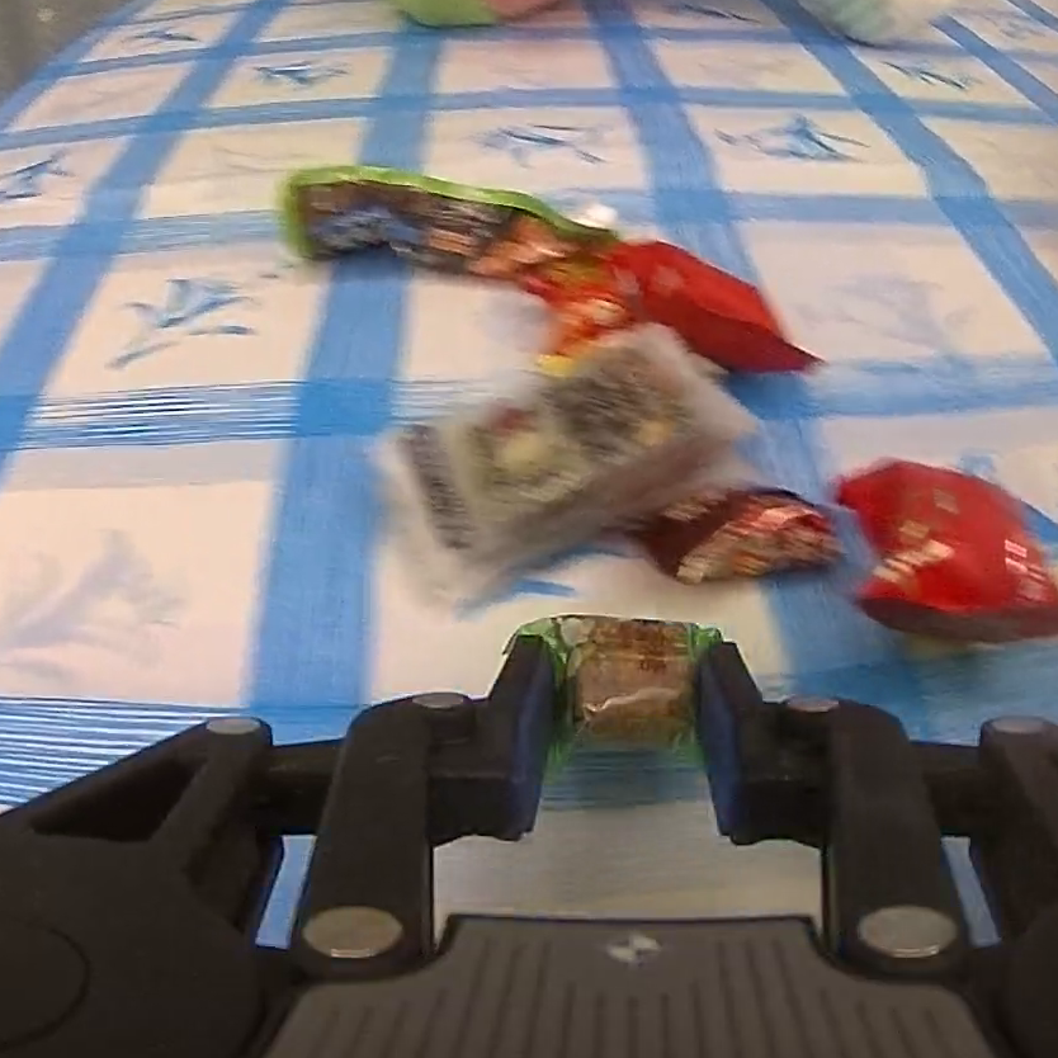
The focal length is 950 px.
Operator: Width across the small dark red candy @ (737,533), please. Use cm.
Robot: Roughly 2.1 centimeters.
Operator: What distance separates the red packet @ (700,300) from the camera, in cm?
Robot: I'd estimate 25.2 centimeters.
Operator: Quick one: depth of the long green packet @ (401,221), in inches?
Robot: It's 11.5 inches away.
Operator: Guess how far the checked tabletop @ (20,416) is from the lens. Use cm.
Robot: That's 24.0 centimeters.
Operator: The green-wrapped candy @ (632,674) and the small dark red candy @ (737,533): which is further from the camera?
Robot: The small dark red candy is further away.
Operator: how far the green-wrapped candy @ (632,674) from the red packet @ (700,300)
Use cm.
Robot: Somewhere around 13.3 centimeters.
